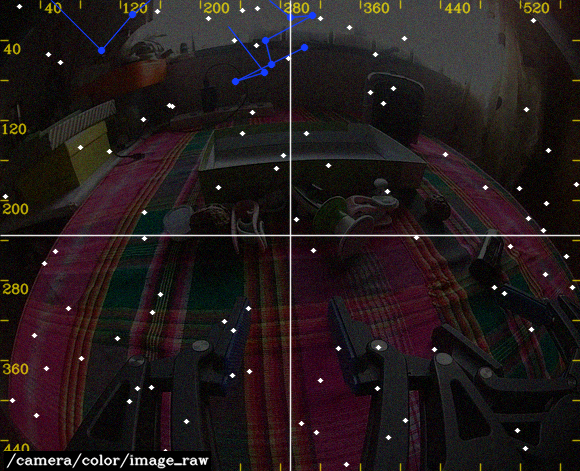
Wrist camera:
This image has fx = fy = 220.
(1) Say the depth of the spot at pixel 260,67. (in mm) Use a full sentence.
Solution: The range from the camera to the spot at pixel 260,67 is 494 mm.
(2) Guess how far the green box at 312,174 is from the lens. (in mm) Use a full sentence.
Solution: The distance between the camera and the green box at 312,174 comes out to 198 mm.
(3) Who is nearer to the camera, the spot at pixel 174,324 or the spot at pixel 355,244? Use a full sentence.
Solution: Measured from the camera, the closer of the spot at pixel 174,324 and the spot at pixel 355,244 is the spot at pixel 174,324.
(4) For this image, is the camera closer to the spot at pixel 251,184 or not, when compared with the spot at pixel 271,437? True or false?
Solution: false
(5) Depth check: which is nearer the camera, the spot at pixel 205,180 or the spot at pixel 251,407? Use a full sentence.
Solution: Depth-wise, of the spot at pixel 205,180 and the spot at pixel 251,407, the nearer is the spot at pixel 251,407.
